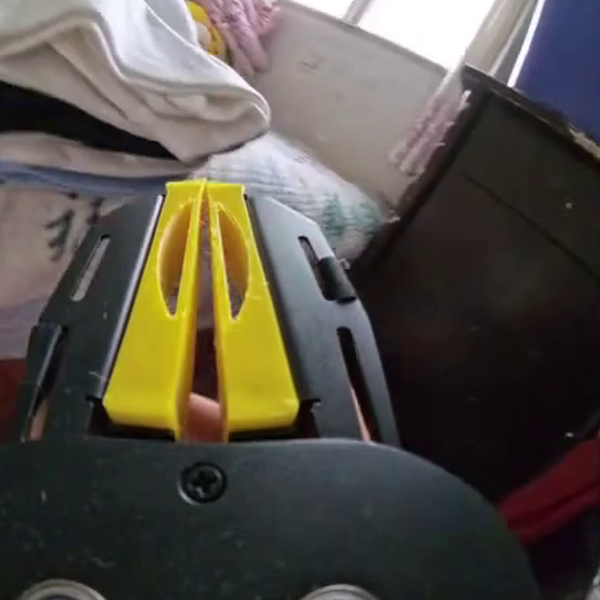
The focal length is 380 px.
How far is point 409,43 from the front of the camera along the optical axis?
5.262 ft

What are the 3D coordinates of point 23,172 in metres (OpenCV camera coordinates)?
(-0.224, -0.094, 0.239)

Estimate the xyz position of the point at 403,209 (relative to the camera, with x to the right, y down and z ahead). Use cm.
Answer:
(24.8, -19.9, 87.1)

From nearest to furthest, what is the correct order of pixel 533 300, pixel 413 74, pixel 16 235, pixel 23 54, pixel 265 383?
pixel 265 383
pixel 23 54
pixel 16 235
pixel 533 300
pixel 413 74

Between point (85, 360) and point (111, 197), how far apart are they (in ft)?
1.05

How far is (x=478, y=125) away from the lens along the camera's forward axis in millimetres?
780

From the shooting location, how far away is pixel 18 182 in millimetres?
248

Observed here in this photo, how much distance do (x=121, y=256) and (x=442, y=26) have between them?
6.813ft

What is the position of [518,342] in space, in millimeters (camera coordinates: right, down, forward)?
(478, 114, 789)

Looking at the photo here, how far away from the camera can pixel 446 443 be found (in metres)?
0.90

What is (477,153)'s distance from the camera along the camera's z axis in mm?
791

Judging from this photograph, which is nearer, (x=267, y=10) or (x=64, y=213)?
(x=64, y=213)

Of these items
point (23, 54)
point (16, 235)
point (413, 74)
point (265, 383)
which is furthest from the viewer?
point (413, 74)

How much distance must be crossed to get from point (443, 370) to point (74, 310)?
0.92 metres

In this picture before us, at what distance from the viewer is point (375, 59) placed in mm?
1501

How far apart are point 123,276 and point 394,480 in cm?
6.7

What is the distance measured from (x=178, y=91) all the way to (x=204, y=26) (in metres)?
1.42

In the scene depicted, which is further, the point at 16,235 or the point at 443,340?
the point at 443,340

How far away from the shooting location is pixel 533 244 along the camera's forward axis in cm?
75.3

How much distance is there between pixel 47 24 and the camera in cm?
16.6

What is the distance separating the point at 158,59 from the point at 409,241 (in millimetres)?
743

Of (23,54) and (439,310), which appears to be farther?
(439,310)

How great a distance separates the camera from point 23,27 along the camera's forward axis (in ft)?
0.52
